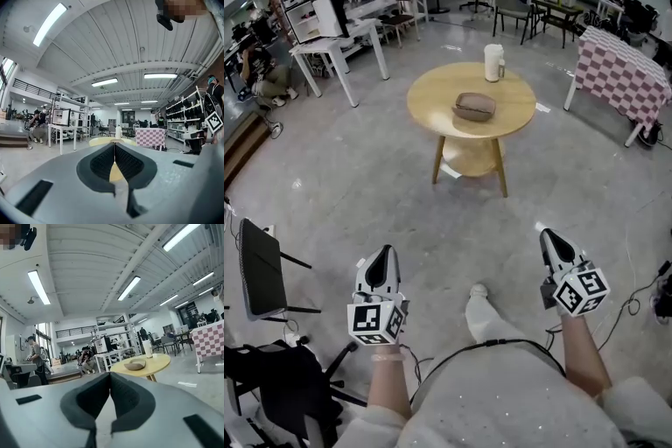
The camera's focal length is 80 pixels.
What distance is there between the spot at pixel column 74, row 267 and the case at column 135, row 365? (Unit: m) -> 2.29 m
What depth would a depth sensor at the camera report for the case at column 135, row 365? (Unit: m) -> 0.55 m
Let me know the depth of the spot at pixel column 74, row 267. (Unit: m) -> 1.37 m
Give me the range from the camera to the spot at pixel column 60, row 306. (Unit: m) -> 2.34 m
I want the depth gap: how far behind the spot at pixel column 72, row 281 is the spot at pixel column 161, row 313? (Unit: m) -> 2.67 m
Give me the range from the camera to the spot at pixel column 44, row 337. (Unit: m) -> 5.05 m
